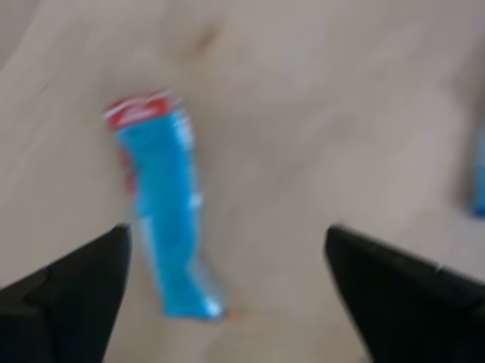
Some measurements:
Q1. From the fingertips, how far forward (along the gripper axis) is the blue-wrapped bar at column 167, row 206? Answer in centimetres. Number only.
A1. 5.7

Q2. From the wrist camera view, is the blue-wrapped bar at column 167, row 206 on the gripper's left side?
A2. Yes.

